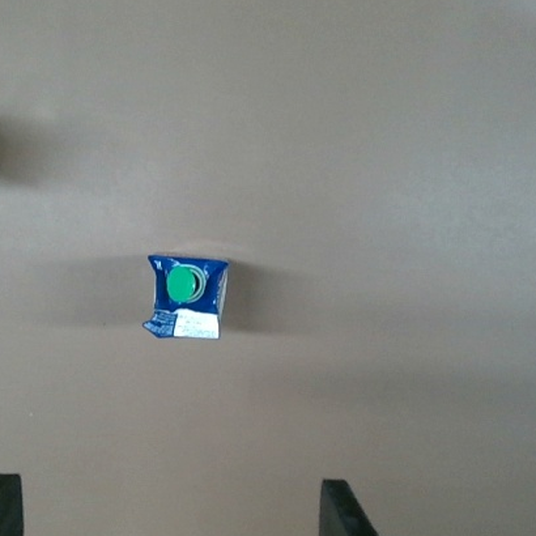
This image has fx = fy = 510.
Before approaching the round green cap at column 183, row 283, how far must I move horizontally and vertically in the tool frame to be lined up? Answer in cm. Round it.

left: 1 centimetre, up: 7 centimetres

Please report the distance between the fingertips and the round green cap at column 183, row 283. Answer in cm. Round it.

28 centimetres

